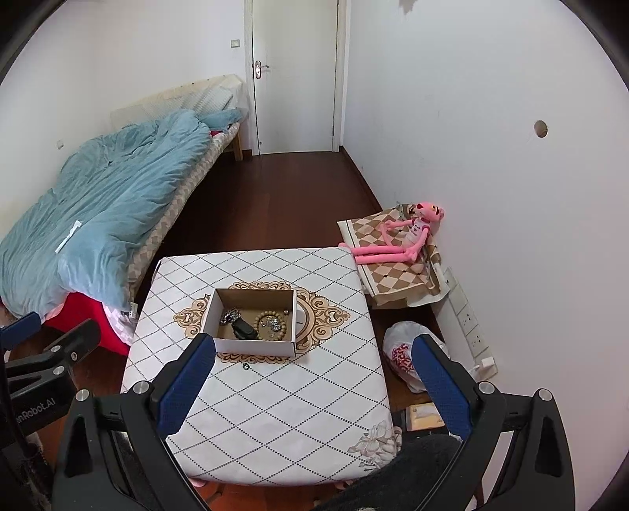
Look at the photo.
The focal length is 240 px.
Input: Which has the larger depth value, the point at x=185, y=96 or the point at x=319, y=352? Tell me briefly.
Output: The point at x=185, y=96 is further.
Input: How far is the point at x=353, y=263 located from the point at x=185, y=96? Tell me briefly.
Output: Roughly 230cm.
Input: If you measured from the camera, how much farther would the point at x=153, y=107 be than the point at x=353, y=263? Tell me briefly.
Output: By about 97cm.
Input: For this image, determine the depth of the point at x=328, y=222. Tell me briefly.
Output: It's about 153cm away.
